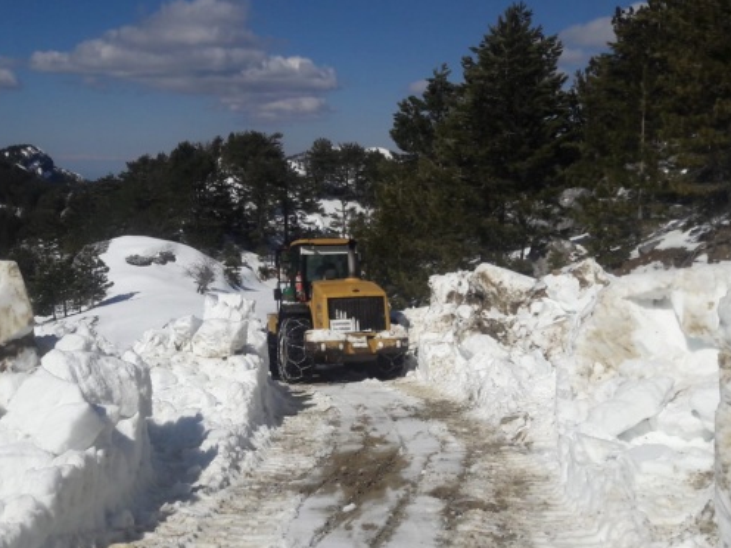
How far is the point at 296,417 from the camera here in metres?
13.8

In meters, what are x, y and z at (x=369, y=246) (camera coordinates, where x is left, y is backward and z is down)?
(-0.12, -32.20, -0.92)

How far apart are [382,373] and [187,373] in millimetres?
6432

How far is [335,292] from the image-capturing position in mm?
18168

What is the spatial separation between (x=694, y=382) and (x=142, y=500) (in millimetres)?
4905

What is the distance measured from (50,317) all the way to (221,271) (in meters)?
13.2

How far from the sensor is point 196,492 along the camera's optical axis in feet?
28.3

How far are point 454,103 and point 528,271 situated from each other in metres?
9.51

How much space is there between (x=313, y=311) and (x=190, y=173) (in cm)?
4532

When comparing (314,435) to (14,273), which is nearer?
(14,273)

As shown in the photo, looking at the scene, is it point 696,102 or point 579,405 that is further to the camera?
point 696,102

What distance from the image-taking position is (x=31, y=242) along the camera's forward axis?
1960 inches

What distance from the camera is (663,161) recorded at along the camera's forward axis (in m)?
25.9

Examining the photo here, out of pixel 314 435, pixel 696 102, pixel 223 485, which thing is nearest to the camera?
pixel 223 485

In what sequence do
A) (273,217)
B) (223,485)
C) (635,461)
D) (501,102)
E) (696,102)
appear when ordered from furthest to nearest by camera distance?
1. (273,217)
2. (501,102)
3. (696,102)
4. (223,485)
5. (635,461)

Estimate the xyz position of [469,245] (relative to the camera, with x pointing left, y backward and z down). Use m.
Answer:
(-3.28, -30.13, -0.91)

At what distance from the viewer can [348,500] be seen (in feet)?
28.2

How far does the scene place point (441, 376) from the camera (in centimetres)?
1718

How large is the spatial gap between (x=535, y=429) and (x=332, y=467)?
101 inches

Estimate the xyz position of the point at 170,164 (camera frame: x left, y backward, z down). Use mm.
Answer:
(13590, -66338, -7639)

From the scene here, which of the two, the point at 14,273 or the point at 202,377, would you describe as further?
the point at 202,377

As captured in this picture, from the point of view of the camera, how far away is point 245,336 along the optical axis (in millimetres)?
14565

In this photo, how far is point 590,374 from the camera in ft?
33.4
